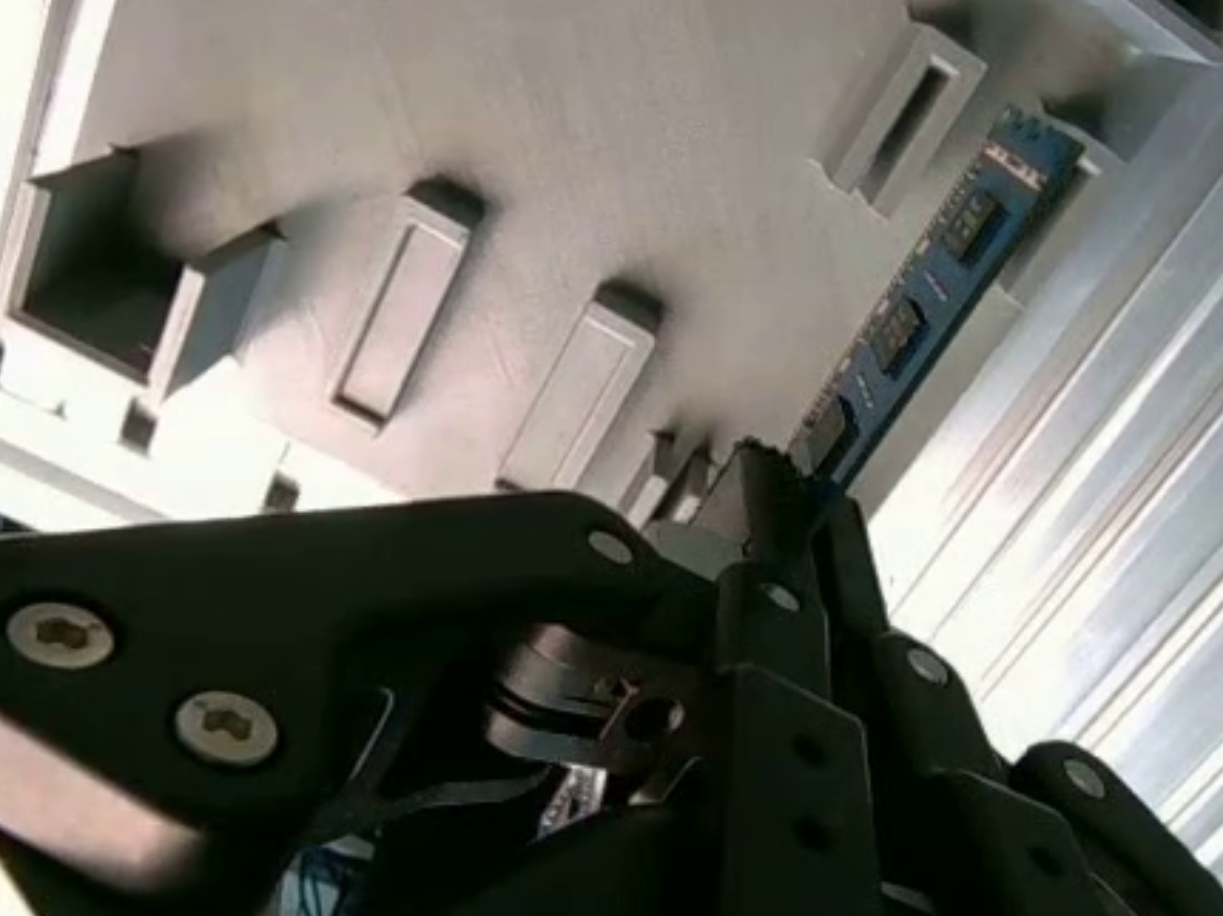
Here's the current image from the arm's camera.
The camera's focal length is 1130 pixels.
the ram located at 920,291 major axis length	2 in
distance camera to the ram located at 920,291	6 in
